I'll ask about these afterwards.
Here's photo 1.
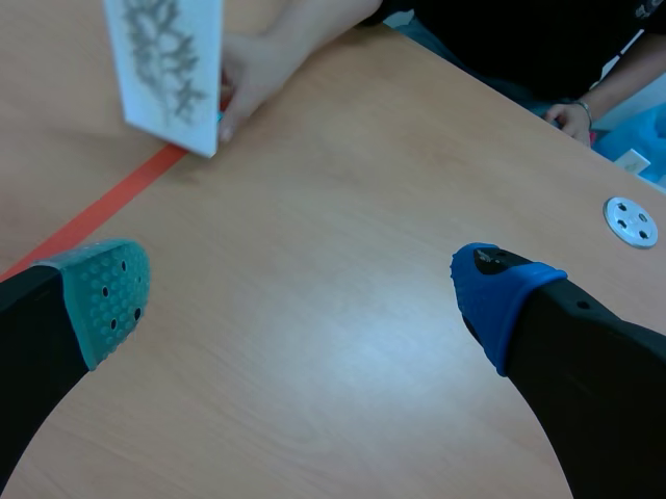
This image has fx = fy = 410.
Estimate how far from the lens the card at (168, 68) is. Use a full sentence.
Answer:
Along the camera's viewing axis, the card at (168, 68) is 30.6 cm out.
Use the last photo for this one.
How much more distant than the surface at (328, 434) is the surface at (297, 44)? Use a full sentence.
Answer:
Depth-wise, the surface at (297, 44) exceeds the surface at (328, 434) by 11.2 cm.
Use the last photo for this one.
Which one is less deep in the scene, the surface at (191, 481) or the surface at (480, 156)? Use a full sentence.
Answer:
In the depth comparison of the surface at (191, 481) and the surface at (480, 156), the closer one is the surface at (191, 481).
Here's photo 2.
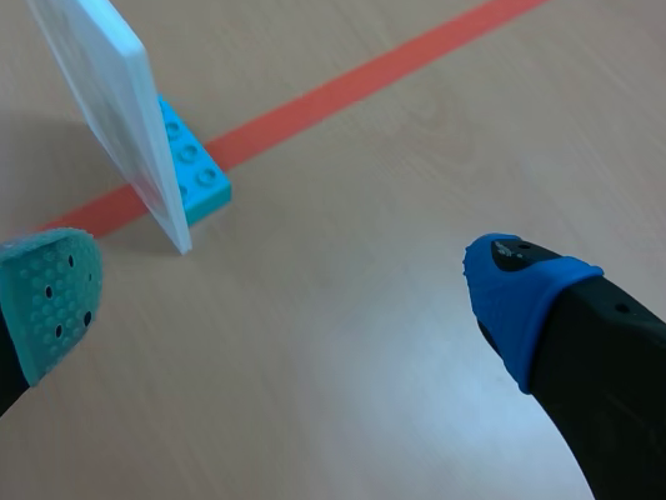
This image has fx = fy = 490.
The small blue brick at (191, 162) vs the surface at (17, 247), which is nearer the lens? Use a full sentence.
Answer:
The nearer to the camera, of the small blue brick at (191, 162) and the surface at (17, 247), is the surface at (17, 247).
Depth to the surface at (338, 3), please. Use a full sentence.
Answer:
Judging by eye, the surface at (338, 3) is 31.4 cm from the camera.
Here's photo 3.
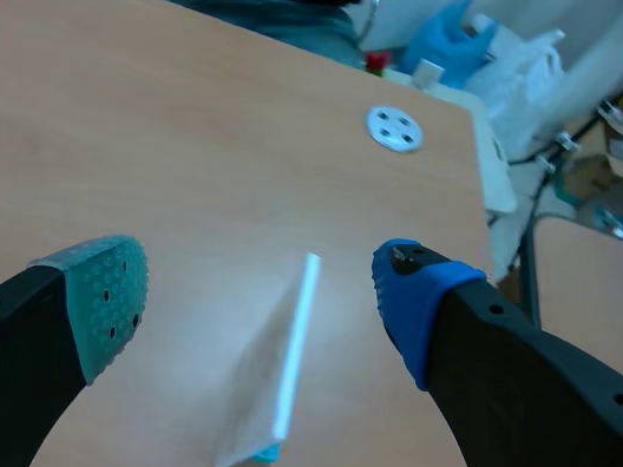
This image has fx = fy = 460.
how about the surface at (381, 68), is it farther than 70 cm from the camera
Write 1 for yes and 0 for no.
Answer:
1
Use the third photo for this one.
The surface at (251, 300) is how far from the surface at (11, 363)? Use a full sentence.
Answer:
A straight line from the surface at (11, 363) to the surface at (251, 300) would be 30.6 cm long.
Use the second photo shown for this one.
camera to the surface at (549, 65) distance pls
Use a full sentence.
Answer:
The surface at (549, 65) appears at a camera distance of 31.9 cm.
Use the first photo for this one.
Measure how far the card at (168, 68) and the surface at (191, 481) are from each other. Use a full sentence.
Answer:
The Euclidean distance from the card at (168, 68) to the surface at (191, 481) measures 29.7 cm.
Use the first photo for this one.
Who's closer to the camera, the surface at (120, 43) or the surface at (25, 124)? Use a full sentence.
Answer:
Between the surface at (120, 43) and the surface at (25, 124), the one more in the foreground is the surface at (120, 43).
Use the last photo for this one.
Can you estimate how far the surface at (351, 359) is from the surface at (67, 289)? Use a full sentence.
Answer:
The surface at (67, 289) and the surface at (351, 359) sit about 31.5 cm from each other.
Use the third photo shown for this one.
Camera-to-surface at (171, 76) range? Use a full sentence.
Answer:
The surface at (171, 76) lies at roughly 51.7 cm from the camera.
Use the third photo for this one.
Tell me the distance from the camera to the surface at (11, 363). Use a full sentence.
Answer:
Looking through the camera, the surface at (11, 363) is about 8.7 cm away.
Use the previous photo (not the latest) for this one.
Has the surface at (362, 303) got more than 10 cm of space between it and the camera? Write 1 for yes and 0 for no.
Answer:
1
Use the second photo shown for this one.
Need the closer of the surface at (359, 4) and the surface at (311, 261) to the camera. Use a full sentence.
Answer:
Of the surface at (359, 4) and the surface at (311, 261), the camera is closer to the surface at (311, 261).
